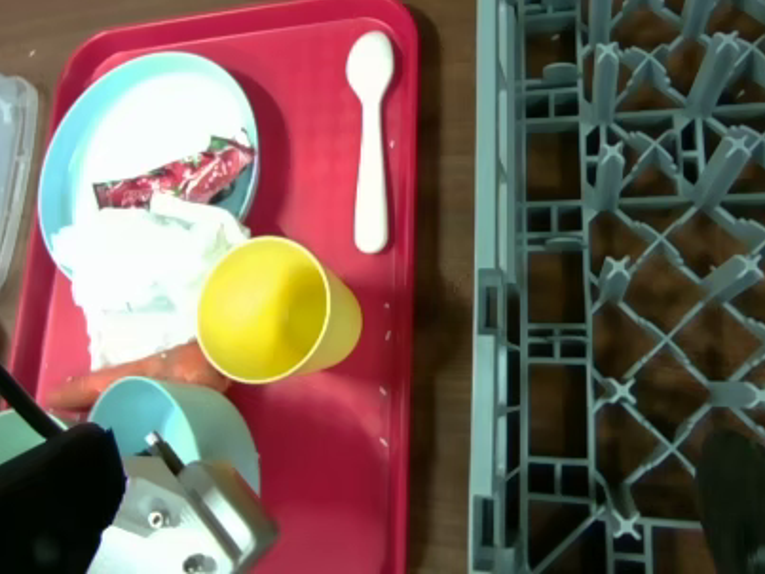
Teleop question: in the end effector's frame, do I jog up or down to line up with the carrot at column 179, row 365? To aim directly at the carrot at column 179, row 365, the end effector must shift, in its own frame, down.
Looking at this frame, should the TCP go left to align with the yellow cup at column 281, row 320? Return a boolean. true
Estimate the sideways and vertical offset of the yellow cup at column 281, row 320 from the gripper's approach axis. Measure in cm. To line the gripper up with the yellow cup at column 281, row 320 in its own frame, it should move 7.8 centimeters to the left and 13.9 centimeters down.
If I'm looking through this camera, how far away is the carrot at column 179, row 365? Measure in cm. About 37.4 centimeters.
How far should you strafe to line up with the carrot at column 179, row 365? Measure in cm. Roughly 13.8 centimeters to the left for the carrot at column 179, row 365.
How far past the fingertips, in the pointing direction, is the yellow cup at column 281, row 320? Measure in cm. About 25.3 centimeters along the axis.
